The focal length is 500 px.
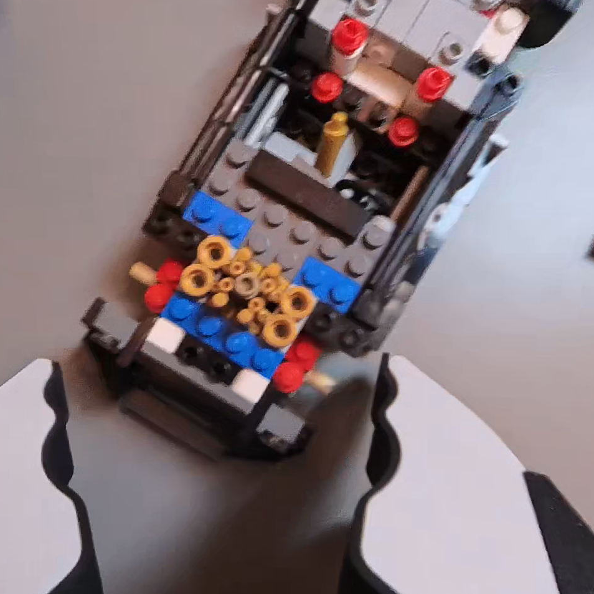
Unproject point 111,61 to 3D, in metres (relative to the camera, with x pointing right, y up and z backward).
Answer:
(-0.059, 0.069, -0.162)

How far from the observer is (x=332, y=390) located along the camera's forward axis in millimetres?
149

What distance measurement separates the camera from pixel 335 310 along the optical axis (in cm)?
13.1

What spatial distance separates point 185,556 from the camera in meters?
0.135

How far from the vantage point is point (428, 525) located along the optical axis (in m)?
0.076

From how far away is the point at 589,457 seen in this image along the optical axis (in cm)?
15.4

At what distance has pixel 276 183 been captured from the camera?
0.442 ft

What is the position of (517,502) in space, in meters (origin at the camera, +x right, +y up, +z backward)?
(0.035, -0.035, -0.083)

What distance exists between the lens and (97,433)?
139 mm

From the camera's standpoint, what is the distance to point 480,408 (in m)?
0.154

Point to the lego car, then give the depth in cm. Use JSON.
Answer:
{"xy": [355, 154], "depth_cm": 15.5}
